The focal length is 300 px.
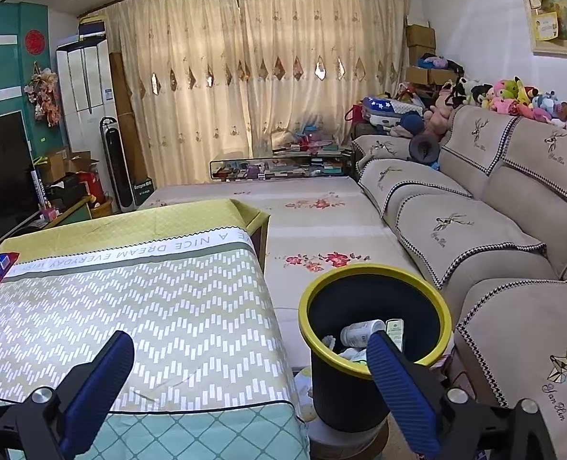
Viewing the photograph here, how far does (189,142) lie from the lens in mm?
2875

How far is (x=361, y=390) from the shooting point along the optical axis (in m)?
0.361

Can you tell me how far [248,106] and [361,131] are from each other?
119.2cm

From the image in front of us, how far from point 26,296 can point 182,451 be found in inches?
16.24

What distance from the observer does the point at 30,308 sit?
332mm

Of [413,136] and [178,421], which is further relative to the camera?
[413,136]

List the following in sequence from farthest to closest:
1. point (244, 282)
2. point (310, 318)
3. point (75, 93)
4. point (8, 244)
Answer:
point (75, 93) → point (8, 244) → point (310, 318) → point (244, 282)

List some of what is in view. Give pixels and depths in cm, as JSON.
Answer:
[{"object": "white plastic bottle", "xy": [361, 331], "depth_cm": 48.6}, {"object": "small pale carton", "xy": [395, 327], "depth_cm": 44.7}]

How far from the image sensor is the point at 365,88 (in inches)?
104.16

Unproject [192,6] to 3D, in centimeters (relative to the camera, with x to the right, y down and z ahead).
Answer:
(-80.8, -227.6, 221.9)

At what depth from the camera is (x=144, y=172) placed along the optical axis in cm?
288.9

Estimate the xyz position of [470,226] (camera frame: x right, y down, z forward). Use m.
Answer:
(0.768, -0.032, 1.031)

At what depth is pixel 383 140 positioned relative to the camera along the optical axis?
209.6 centimetres

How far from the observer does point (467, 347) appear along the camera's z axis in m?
0.741

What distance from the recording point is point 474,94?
1.676 metres

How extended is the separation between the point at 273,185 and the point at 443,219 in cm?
157.0

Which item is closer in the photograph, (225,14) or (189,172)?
(225,14)

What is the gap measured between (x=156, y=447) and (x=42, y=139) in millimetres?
2864
